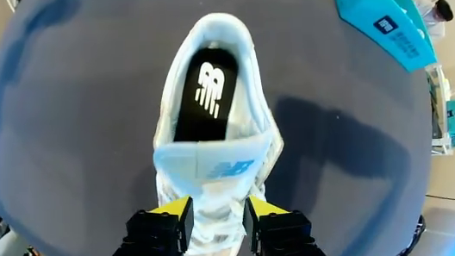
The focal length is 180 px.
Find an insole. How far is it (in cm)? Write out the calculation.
Location: (210, 82)
Opposite edges: (182, 92), (231, 101)
Span in pixels = √((231 − 182)² + (101 − 92)²) = 50 px
Actual span ≈ 4.6 cm
Depth = focal length × actual span / span in pixels = 180 × 4.6 / 50 = 16.6 cm
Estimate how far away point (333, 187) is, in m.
0.26
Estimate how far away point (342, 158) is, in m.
0.26
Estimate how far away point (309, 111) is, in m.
0.26
